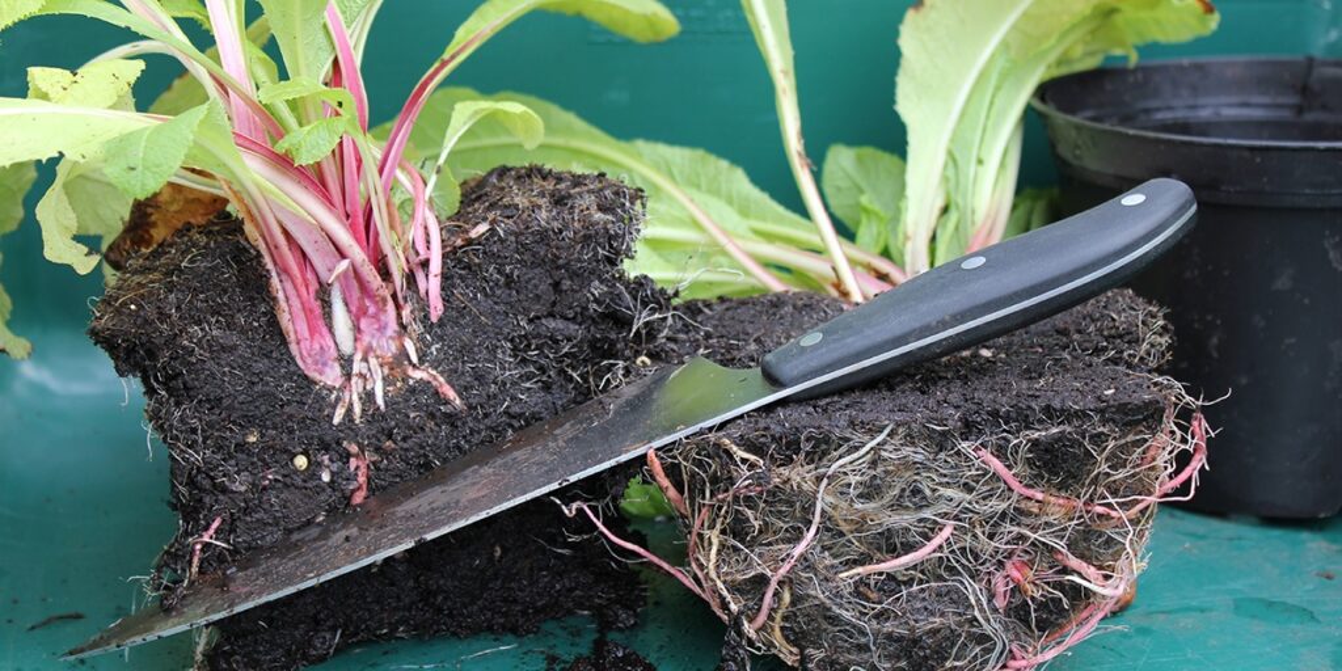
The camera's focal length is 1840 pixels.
Kindly provide the distance between the black knife handle at (x=991, y=291) and the pink root at (x=637, y=551). Answer in centimeters. 11.2 cm.
How far does the black knife handle at (x=991, y=291) lie from the point of view of this shot? Answer in centimeters. 46.1 cm.
Give me the depth of the pink root at (x=637, y=551). Answer in centimeters. 47.5 cm.
Find the distance between the knife at (x=703, y=404) and the camera. Answer in centimeters. 46.8 cm.
